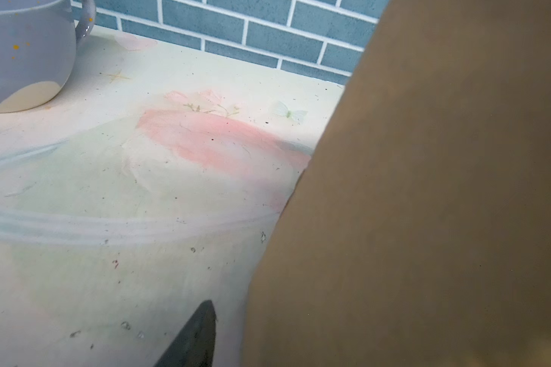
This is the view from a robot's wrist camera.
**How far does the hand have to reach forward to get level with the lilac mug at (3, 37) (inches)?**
4.8in

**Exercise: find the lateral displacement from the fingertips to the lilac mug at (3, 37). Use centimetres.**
18.3cm to the left

